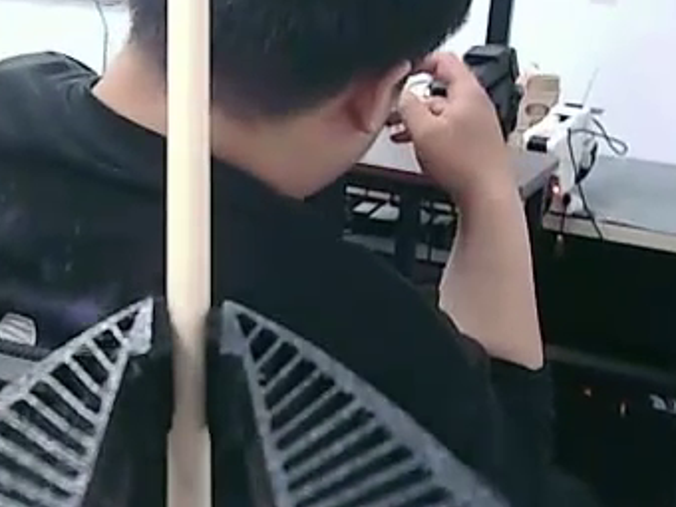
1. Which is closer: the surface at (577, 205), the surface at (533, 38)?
surface at (577, 205)
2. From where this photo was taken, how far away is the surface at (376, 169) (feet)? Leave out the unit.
4.2
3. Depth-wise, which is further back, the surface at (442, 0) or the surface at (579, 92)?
surface at (579, 92)
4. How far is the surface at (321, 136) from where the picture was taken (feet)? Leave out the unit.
1.7
